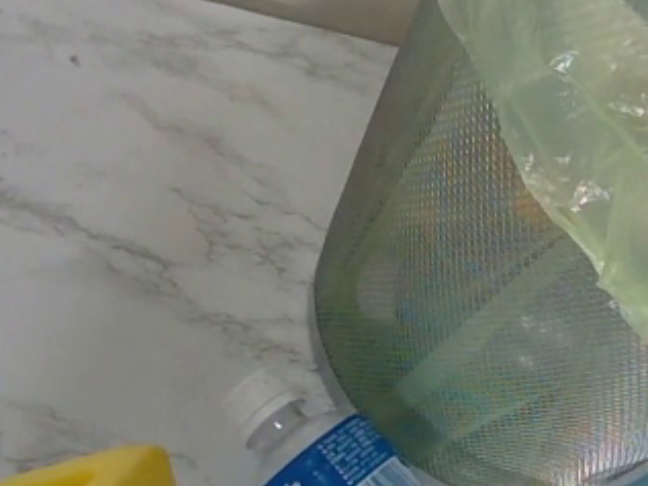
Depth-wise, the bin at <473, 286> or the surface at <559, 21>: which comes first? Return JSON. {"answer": "surface at <559, 21>"}
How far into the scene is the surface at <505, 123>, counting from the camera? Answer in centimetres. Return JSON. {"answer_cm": 24}
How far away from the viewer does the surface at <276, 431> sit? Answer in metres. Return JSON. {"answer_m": 0.36}
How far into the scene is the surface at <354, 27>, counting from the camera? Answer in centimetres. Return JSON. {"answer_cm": 64}
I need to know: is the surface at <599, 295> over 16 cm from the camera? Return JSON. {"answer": true}
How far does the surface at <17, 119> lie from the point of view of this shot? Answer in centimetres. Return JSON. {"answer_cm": 47}
